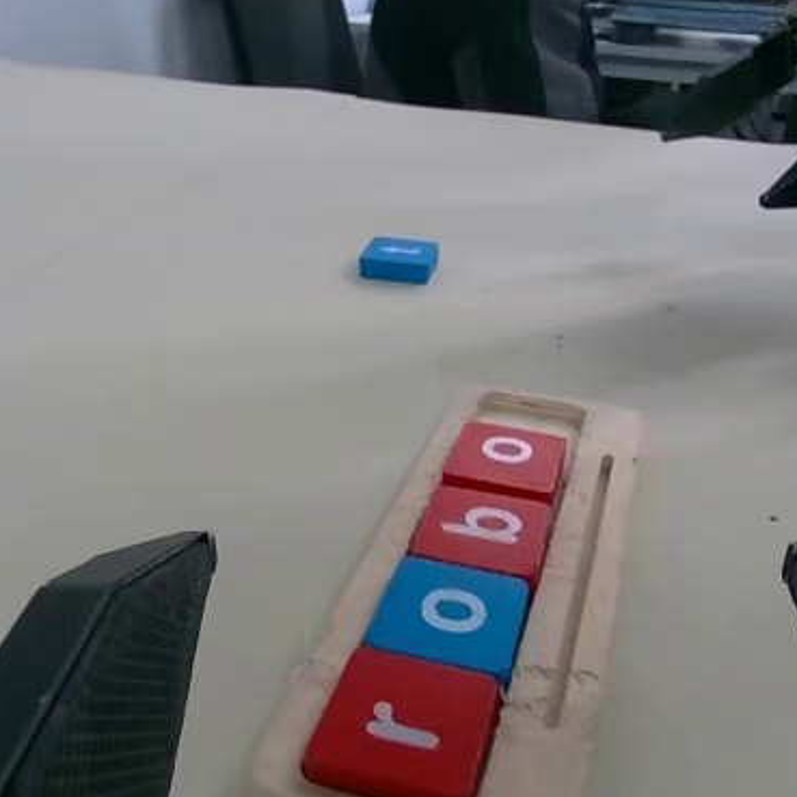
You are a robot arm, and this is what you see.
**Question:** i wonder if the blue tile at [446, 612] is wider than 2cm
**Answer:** Yes.

